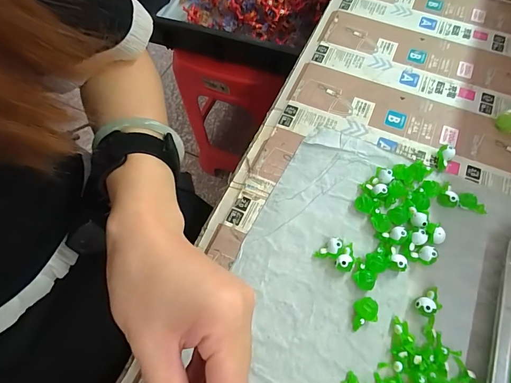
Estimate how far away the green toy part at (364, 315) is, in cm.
25.1
